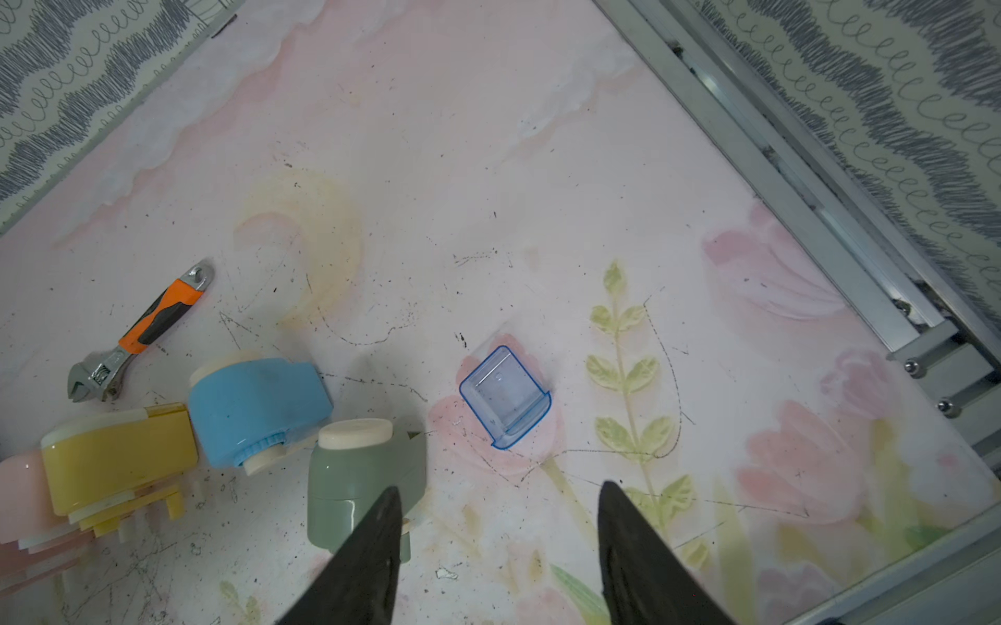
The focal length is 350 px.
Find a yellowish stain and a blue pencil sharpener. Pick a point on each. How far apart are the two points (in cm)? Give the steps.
Yellowish stain: pixel (297, 194), depth ~ 34.8 cm
Blue pencil sharpener: pixel (509, 400), depth ~ 28.6 cm
Gap across the image ~ 27.2 cm
Depth gap = 34.8 - 28.6 = 6.2 cm
Distance = sqrt(gap across the image**2 + depth gap**2) = sqrt(27.2**2 + 6.2**2) = 27.9 cm
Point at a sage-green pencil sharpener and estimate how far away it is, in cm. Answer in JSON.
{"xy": [370, 457], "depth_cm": 22.7}
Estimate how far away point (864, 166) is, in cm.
27.9
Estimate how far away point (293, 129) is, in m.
0.356
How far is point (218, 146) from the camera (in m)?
0.374
